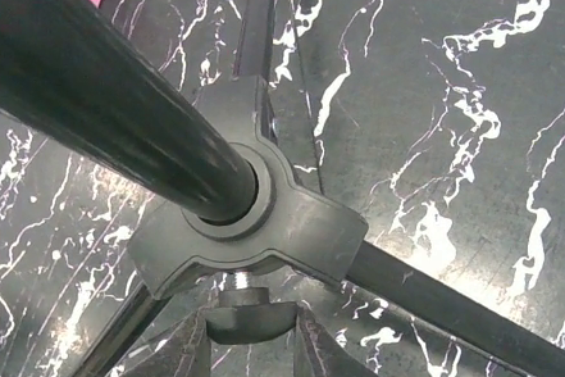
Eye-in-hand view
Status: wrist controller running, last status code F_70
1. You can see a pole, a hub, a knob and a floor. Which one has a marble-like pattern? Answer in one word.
Floor
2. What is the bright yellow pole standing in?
The pole is black, not yellow; it stands in a hub.
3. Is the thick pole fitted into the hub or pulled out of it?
The pole is fitted into the hub.
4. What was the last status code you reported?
The last status code was F_70.
